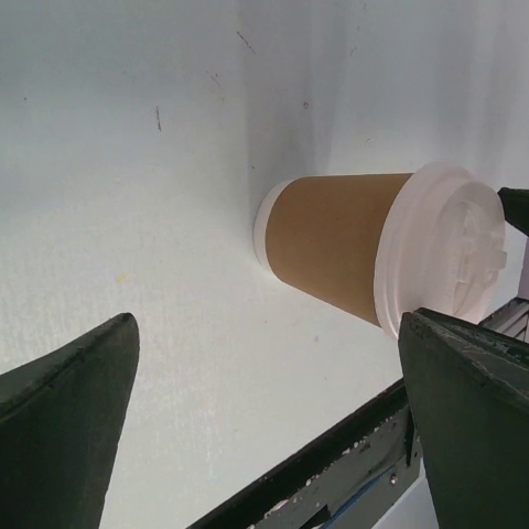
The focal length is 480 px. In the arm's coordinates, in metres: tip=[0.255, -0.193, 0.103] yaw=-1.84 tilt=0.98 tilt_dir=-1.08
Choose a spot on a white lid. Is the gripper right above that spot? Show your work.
White lid: pixel (440, 263)
Spot straight below the gripper: (111, 267)
Gap right in the picture ≈ 0.109 m
Gap up in the picture ≈ -0.002 m
Picture right, in the arm's axes = (cos(yaw), sin(yaw)) = (cos(-1.84), sin(-1.84)) = (-0.266, -0.964)
Picture up, in the arm's axes = (-sin(yaw), cos(yaw)) = (0.964, -0.266)
Move = gap right × picture right + gap up × picture up = 0.109 × (-0.266, -0.964) + (-0.002) × (0.964, -0.266) = (-0.031, -0.105) m
New position = tip + move = (0.255, -0.193) + (-0.031, -0.105) = (0.224, -0.298) m
Distance to move = √((-0.031)² + (-0.105)²) = 0.109 m
Lined up (within 0.02 m)? 0.109 ≥ 0.02, so no
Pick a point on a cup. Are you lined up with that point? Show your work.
Cup: pixel (381, 241)
Spot straight below the gripper: (111, 267)
Gap right in the picture ≈ 0.081 m
Gap up in the picture ≈ 0.011 m
Picture right, in the arm's axes = (cos(yaw), sin(yaw)) = (cos(-1.84), sin(-1.84)) = (-0.266, -0.964)
Picture up, in the arm's axes = (-sin(yaw), cos(yaw)) = (0.964, -0.266)
Move = gap right × picture right + gap up × picture up = 0.081 × (-0.266, -0.964) + 0.011 × (0.964, -0.266) = (-0.011, -0.081) m
New position = tip + move = (0.255, -0.193) + (-0.011, -0.081) = (0.244, -0.274) m
Distance to move = √((-0.011)² + (-0.081)²) = 0.082 m
Lined up (within 0.02 m)? 0.082 ≥ 0.02, so no
